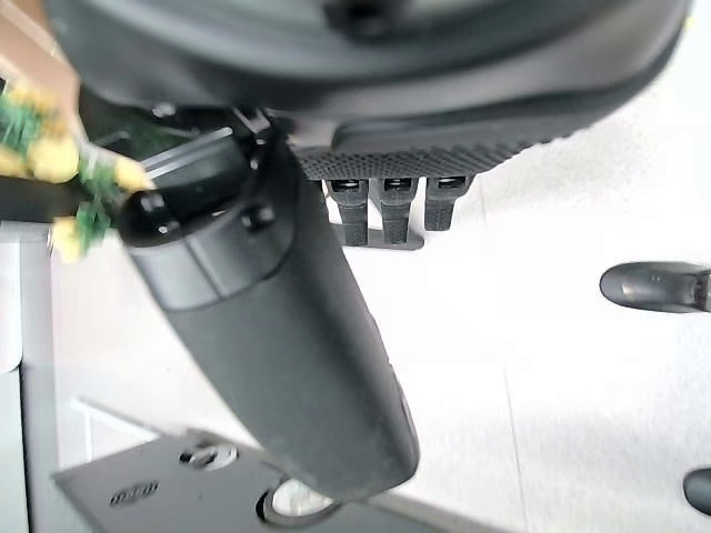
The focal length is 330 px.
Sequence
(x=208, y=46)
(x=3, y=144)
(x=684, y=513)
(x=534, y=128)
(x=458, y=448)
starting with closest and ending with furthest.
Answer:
(x=208, y=46) < (x=534, y=128) < (x=3, y=144) < (x=684, y=513) < (x=458, y=448)

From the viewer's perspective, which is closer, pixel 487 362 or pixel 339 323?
pixel 339 323

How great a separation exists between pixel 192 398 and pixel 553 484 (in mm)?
1125

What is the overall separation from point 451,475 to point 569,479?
0.621 feet

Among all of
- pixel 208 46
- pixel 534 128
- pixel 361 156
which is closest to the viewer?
pixel 208 46

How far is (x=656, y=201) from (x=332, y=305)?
0.555 metres

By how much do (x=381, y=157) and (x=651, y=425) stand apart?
57.5cm

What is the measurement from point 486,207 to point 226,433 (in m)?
1.017

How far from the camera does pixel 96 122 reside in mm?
49

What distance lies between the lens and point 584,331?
486 millimetres

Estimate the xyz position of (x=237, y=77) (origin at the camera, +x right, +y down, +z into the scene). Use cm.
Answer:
(-1.5, -2.6, 4.3)

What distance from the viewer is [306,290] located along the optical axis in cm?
5.6

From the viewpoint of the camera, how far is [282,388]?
0.207ft

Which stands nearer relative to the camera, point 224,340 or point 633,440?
point 224,340

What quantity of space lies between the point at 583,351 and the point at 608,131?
0.310 m

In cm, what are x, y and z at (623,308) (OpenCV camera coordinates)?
(37.1, 4.4, 46.0)

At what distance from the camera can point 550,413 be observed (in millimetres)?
512

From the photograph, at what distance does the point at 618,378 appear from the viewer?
0.464 metres

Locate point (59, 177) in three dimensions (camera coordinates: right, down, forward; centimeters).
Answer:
(-24.1, -8.1, 27.3)

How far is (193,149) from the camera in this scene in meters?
0.051

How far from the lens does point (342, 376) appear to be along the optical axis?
0.068 metres

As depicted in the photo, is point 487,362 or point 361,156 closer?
point 361,156

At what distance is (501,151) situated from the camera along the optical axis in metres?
0.077
